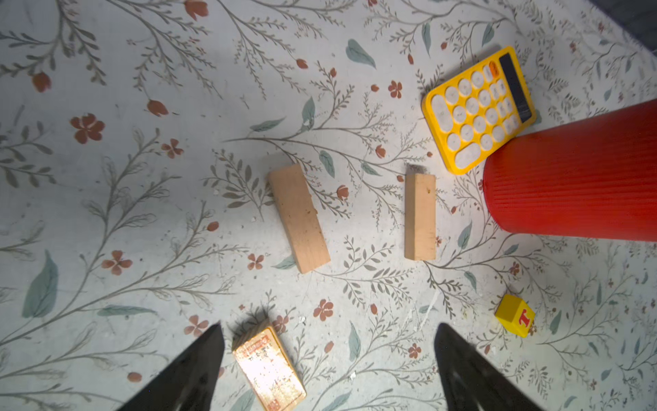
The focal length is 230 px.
the printed plank @ (268,367) vert. offset from the gripper axis, wrist cam = Down by 8.1 cm
end effector approach offset of the bare plank @ (298,217) = 9.0 cm
